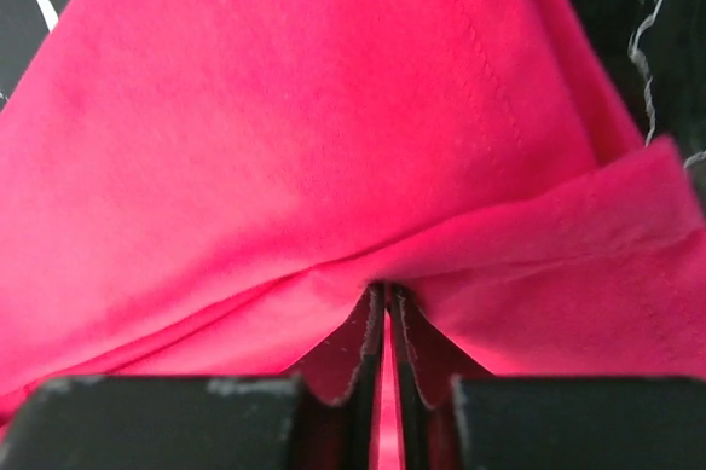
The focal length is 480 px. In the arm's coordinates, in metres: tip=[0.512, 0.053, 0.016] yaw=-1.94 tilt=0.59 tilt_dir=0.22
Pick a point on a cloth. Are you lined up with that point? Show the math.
Cloth: pixel (254, 129)
Where the gripper would land: (386, 296)
Gap right in the picture ≈ -0.039 m
Gap up in the picture ≈ 0.050 m
Picture right, in the arm's axes = (cos(yaw), sin(yaw)) = (cos(-1.94), sin(-1.94)) = (-0.361, -0.933)
Picture up, in the arm's axes = (-sin(yaw), cos(yaw)) = (0.933, -0.361)
Move = gap right × picture right + gap up × picture up = -0.039 × (-0.361, -0.933) + 0.050 × (0.933, -0.361) = (0.061, 0.018) m
New position = tip + move = (0.512, 0.053) + (0.061, 0.018) = (0.573, 0.071) m
Length of the move = √(0.061² + 0.018²) = 0.064 m
Lined up (within 0.02 m)? 0.064 ≥ 0.02, so no
